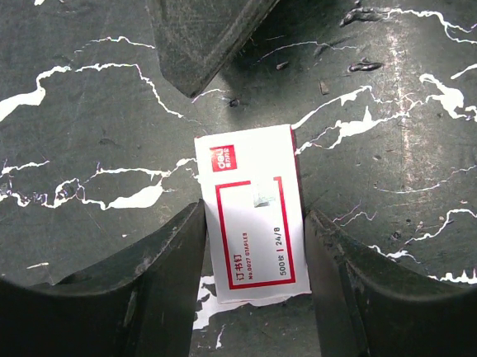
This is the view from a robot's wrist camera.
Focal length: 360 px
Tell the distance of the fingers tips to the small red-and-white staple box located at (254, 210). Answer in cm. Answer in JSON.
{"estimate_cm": 0.7}
